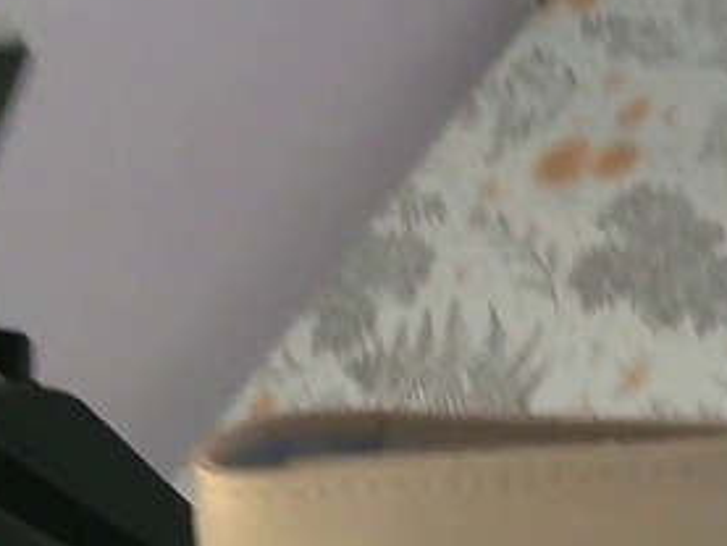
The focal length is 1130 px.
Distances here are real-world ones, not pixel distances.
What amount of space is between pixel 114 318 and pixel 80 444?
61.5 cm

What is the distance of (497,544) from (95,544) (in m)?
0.060

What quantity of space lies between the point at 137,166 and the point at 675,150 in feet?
1.118

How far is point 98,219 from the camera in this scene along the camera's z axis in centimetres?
74.6

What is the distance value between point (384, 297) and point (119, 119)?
0.661 ft

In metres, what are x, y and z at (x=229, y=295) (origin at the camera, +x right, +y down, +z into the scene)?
(-0.094, 0.018, 0.814)

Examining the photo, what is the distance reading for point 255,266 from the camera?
819 millimetres

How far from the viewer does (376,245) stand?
786mm

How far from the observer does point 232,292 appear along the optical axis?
814mm

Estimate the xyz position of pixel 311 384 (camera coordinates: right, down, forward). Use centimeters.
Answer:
(-3.3, 7.4, 73.7)

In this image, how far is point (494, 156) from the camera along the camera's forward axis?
0.768 meters

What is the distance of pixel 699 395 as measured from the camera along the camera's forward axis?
553 mm

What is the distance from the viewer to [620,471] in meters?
0.129

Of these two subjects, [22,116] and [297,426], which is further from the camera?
[22,116]

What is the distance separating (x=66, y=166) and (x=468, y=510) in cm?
63.3

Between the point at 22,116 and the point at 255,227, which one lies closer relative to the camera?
the point at 22,116

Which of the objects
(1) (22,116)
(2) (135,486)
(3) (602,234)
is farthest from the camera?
(1) (22,116)

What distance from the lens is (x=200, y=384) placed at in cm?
82.0

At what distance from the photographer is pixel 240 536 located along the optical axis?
13.4 centimetres

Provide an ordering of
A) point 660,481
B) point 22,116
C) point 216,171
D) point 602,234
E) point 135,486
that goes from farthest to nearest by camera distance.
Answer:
point 216,171
point 22,116
point 602,234
point 135,486
point 660,481

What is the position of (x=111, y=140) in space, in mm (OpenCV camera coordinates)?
(-157, -81, 738)

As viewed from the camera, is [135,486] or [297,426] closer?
[297,426]

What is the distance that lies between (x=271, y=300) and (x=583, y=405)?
307 mm
